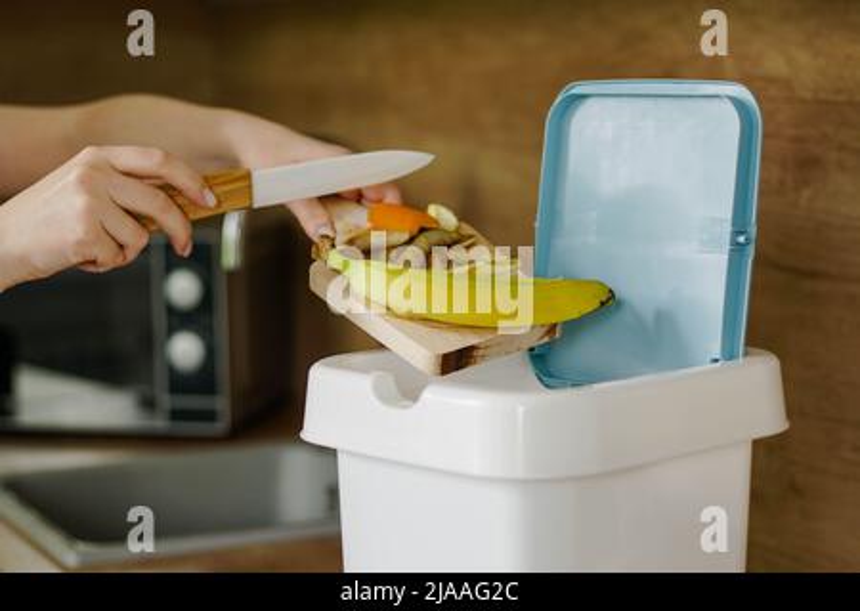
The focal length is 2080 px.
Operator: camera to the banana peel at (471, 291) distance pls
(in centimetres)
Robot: 122 cm.
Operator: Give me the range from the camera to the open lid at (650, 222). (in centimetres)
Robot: 132 cm.
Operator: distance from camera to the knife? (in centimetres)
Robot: 137 cm.
